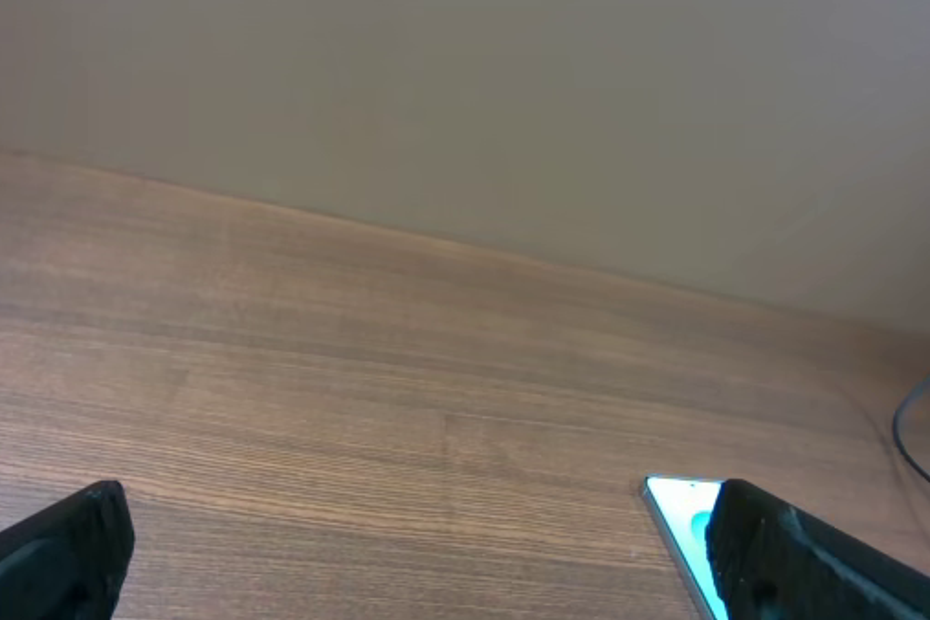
Along the tool's pointing axis, how far past the tip is the phone, in mm?
Answer: 204
What's the lateral misalignment of the phone relative to the jaws, in mm?
Answer: 159 to the right
